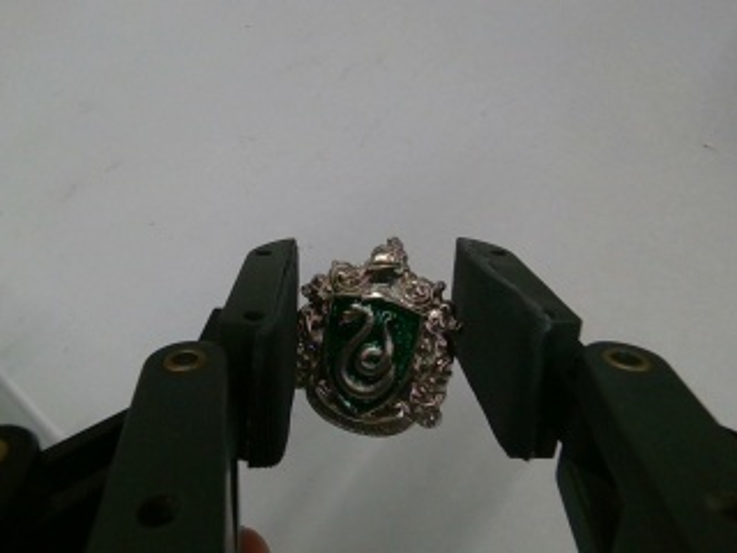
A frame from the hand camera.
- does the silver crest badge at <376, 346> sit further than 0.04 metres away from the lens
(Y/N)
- Y
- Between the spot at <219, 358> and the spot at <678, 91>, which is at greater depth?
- The spot at <678, 91>
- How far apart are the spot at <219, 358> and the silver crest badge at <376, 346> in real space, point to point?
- Approx. 0.030 metres
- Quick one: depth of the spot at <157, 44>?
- Approx. 0.250 metres
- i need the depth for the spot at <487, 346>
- Approx. 0.092 metres
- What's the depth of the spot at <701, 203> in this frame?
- Approx. 0.201 metres
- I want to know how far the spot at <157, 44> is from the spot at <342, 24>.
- Approx. 0.095 metres
